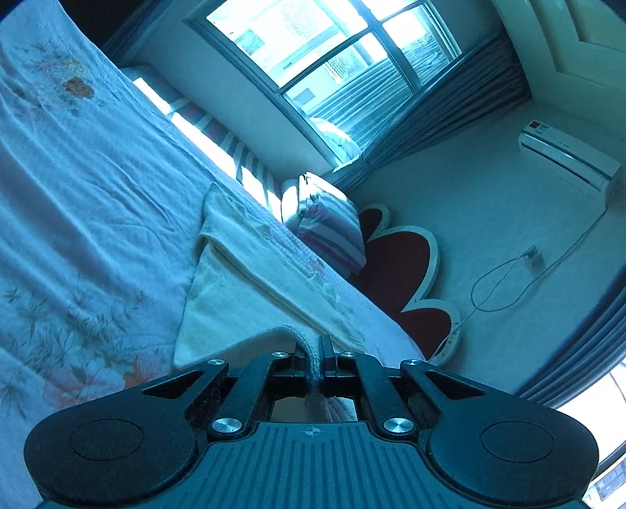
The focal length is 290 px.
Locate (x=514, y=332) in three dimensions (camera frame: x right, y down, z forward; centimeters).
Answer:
(95.8, 28.6, 114.4)

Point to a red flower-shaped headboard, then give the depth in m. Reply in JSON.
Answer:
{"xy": [402, 266], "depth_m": 1.733}

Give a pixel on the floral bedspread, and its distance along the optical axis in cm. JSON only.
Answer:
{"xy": [77, 218], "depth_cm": 19.7}

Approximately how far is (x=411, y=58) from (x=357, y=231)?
144.6 cm

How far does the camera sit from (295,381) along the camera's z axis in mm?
99

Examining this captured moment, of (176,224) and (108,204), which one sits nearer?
(108,204)

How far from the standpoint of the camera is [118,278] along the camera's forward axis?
0.700 feet

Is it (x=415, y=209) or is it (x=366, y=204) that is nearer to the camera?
(x=415, y=209)

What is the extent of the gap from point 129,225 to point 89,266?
0.254 ft

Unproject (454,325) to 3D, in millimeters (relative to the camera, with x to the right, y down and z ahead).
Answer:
(688, 262, 1301)

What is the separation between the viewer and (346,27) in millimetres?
1509

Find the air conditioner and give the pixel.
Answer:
(569, 157)

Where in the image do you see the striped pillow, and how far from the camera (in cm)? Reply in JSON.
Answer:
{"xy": [332, 231], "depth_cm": 157.3}

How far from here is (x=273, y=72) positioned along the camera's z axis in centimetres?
169.2

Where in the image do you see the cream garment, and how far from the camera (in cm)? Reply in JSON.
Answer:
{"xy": [249, 290], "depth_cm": 37.8}

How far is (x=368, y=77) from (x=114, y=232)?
2.189 meters

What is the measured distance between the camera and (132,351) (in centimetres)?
18.8

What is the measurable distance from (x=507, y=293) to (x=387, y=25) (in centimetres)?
194.8

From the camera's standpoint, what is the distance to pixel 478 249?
4.931ft

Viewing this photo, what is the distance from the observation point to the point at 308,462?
51mm

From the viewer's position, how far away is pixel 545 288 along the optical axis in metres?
1.119

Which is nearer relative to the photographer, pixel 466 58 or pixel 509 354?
pixel 509 354
